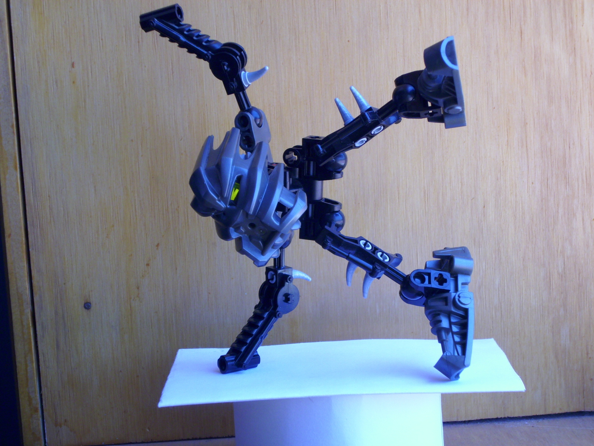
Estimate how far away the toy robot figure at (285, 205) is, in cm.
52.2
